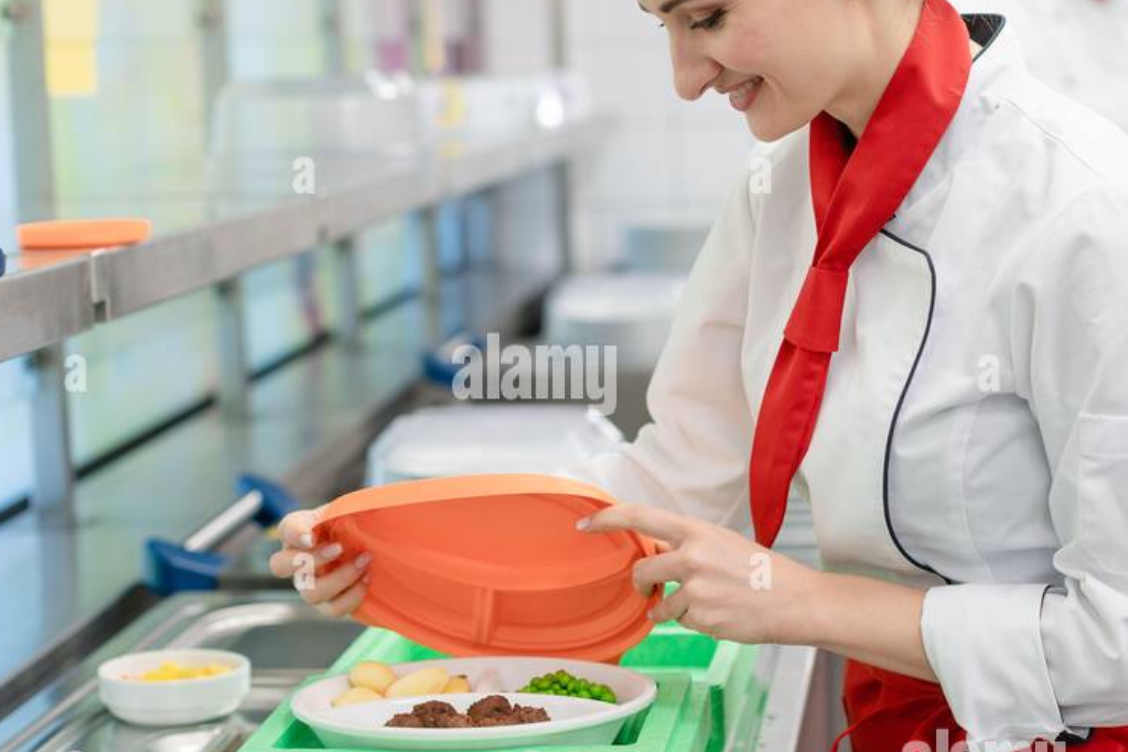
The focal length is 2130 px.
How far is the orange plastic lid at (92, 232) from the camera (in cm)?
178.9
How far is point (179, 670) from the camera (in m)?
2.008
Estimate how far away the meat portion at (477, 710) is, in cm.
168.6
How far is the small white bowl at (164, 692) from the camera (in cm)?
195.8
